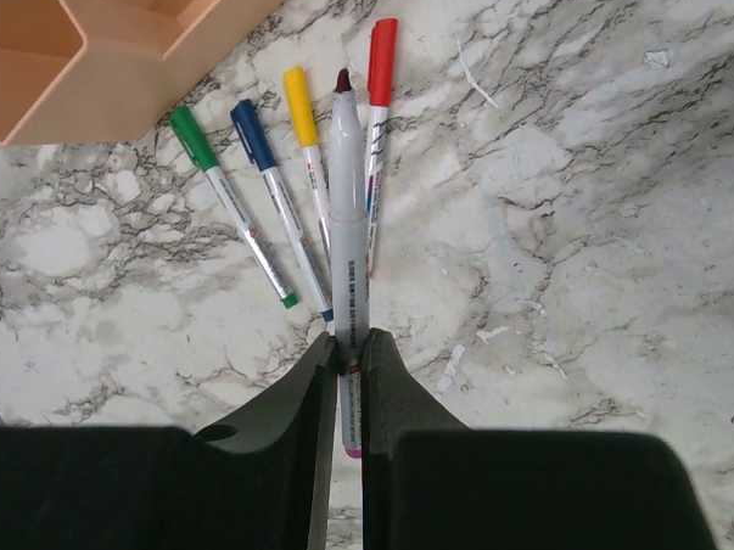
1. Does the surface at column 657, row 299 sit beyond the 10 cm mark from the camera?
Yes
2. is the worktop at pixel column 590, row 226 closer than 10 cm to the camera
No
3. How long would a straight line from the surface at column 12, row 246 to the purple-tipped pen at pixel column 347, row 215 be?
40.1 cm
